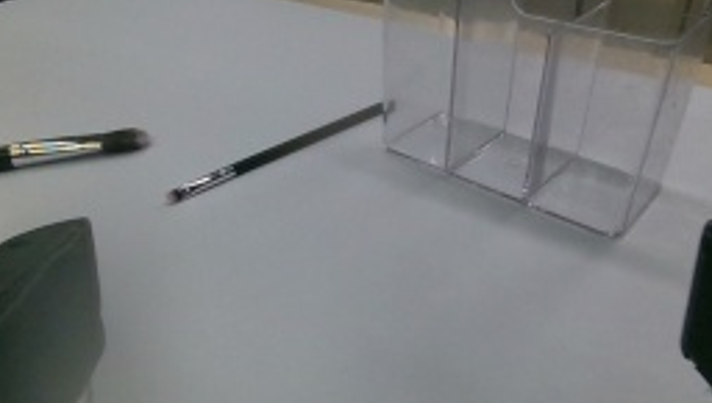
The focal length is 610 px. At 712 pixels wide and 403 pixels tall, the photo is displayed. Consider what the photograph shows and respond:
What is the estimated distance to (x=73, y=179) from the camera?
30.5 centimetres

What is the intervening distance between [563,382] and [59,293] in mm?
167

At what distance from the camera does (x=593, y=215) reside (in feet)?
0.84

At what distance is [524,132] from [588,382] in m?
0.11

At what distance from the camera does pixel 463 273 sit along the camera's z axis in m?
0.24

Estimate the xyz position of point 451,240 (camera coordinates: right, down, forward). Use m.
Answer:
(0.040, 0.016, 0.257)

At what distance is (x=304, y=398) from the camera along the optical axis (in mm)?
192

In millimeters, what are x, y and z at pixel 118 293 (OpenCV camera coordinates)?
(-94, 36, 234)

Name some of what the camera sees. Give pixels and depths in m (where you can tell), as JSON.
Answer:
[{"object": "clear plastic organizer", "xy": [546, 73]}, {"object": "thin black brush", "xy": [276, 154], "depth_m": 0.316}]

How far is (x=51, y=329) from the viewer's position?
0.07 m

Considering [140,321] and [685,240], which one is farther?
[685,240]

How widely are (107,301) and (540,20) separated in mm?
198

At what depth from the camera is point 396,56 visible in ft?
0.94

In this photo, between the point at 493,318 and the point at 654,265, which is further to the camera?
the point at 654,265

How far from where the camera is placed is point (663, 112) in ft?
0.75

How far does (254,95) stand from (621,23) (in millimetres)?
214

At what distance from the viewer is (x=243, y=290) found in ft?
0.77

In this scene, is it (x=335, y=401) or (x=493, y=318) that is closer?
(x=335, y=401)
